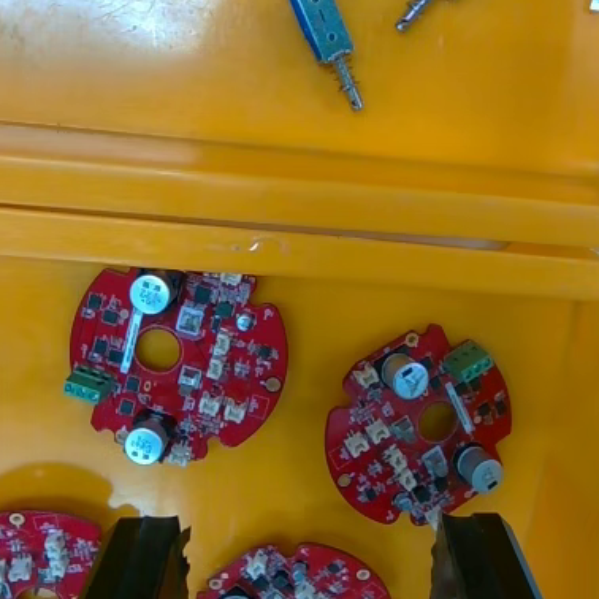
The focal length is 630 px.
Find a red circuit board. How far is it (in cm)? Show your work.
Pixel: (362, 444)
Endpoints: (372, 516), (459, 342)
Apparent size = √((459 − 372)² + (516 − 342)²) = 195 px
Real size ≈ 8.9 cm
Depth = focal length × real size / apparent size = 630 × 8.9 / 195 = 28.8 cm
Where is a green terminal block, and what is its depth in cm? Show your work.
Pixel: (468, 360)
Endpoints: (451, 374), (484, 349)
Apparent size = √((484 − 451)² + (374 − 349)²) = 41 px
Real size ≈ 1.8 cm
Depth = focal length × real size / apparent size = 630 × 1.8 / 41 = 27.7 cm
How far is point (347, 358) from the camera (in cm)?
27.8
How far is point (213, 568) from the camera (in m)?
0.293
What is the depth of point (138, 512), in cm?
28.2
